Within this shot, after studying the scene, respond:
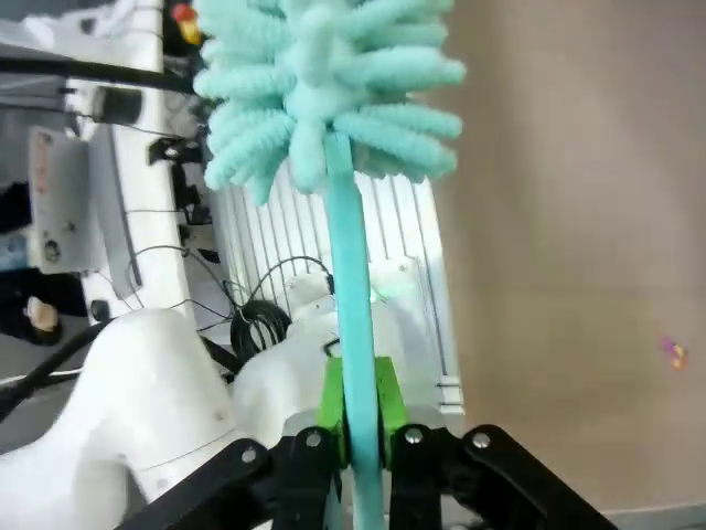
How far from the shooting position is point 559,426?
33.3 cm

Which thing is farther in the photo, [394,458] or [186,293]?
[186,293]

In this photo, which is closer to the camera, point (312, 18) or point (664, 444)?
point (312, 18)

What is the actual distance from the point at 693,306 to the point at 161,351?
17.65 inches

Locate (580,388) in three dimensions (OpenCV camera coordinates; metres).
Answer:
(0.213, 0.108, 0.319)

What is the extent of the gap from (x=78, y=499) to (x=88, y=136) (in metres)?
0.945

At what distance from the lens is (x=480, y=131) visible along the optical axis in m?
0.343

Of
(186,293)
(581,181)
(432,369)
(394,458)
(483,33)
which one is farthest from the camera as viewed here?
(186,293)

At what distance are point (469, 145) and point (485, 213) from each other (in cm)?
6.7

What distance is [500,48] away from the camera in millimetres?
318

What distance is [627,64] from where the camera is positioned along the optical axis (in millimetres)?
256

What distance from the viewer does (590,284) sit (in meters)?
0.306

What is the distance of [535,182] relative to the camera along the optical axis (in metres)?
0.322

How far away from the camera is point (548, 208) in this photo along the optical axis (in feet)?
1.047

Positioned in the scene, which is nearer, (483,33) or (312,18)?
(312,18)

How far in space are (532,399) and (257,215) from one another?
0.546 m

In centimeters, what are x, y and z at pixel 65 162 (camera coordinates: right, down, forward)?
(-70.0, -26.9, 76.8)

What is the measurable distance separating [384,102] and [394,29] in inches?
0.90

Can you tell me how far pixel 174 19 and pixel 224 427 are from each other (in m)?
0.772

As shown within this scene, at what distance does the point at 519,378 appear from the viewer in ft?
1.156

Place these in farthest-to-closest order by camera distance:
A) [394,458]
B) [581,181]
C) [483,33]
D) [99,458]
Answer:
[483,33], [581,181], [99,458], [394,458]

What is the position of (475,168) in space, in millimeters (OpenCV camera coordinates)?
(115, -97, 350)

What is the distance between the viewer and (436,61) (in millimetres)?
97
